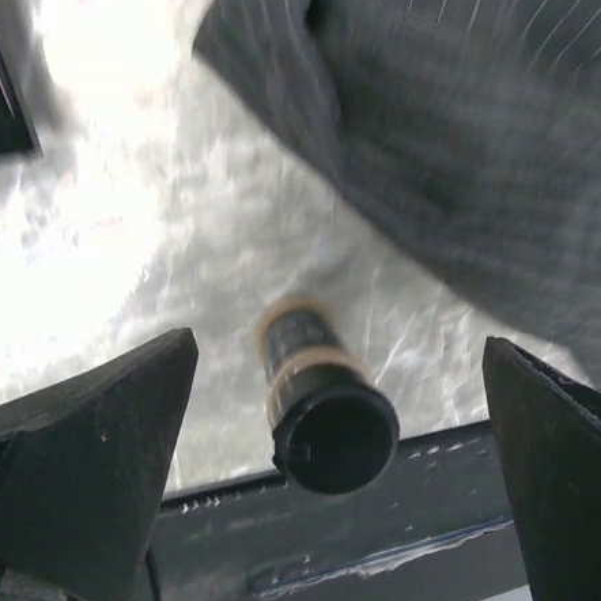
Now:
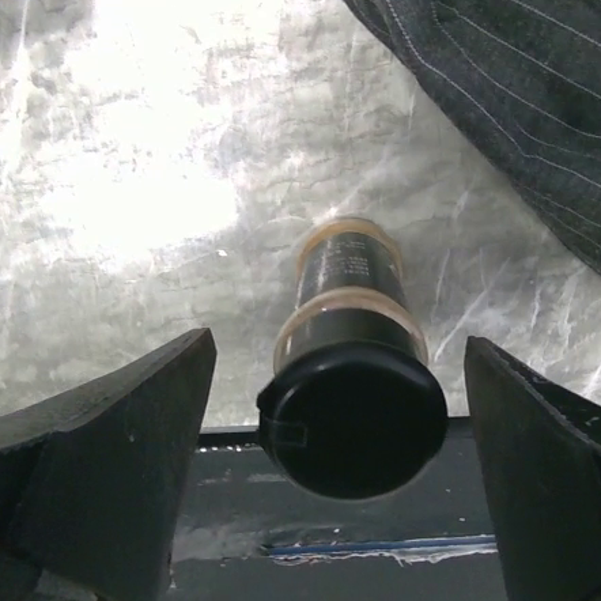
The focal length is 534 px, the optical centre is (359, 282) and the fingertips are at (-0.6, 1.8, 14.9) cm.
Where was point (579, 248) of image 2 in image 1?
[467, 296]
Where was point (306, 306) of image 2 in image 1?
[283, 369]
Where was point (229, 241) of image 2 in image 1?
[197, 325]
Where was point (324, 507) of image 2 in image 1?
[295, 541]
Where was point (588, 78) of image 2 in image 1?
[453, 181]
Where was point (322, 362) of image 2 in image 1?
[311, 402]
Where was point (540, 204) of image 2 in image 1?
[435, 268]
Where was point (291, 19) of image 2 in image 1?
[236, 156]
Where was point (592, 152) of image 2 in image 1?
[464, 230]
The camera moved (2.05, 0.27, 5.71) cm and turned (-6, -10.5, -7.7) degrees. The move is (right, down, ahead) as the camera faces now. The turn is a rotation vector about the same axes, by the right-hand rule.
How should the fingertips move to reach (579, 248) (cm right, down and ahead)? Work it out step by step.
Same point in image 1: (467, 296)
Lens distortion: small, but there's too little parallax to triangulate reliably
Depth ~ 18.4 cm
Right of the camera = (x - centre x) * depth / focal length = (579 - 359) * 18.4 / 534 = 7.6 cm
Down from the camera = (y - centre y) * depth / focal length = (248 - 282) * 18.4 / 534 = -1.2 cm
Offset = (right, down, depth) - fingertips = (7.6, -1.2, 18.4) - (-0.6, 1.8, 14.9) = (8.2, -3.0, 3.5) cm
Would closing now pinch that exact spot? no
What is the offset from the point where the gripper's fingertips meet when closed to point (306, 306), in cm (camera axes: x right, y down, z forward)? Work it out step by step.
Same point in image 1: (283, 369)
Lens distortion: small
Corrected for the turn = (283, 369) rotated by (6, 10.5, 7.7) degrees = (374, 308)
Shift in x = 374 - 306 = 68 px
Pixels from centre = 374 - 359 = 15 px
Depth = (focal length * move right - pixels from centre * move ahead) / shift = (534 * 2.05 - 15 * 5.71) / 68 = (1094.7 - 85.65) / 68 = 1009.05 / 68 = 14.8 cm
Right of the camera = (x - centre x) * depth / focal length = (306 - 359) * 14.8 / 534 = -1.5 cm
Down from the camera = (y - centre y) * depth / focal length = (306 - 282) * 14.8 / 534 = 0.7 cm
Offset = (right, down, depth) - fingertips = (-1.5, 0.7, 14.8) - (-0.6, 1.8, 14.9) = (-0.9, -1.1, -0.1) cm
Would closing now pinch that exact spot? maybe
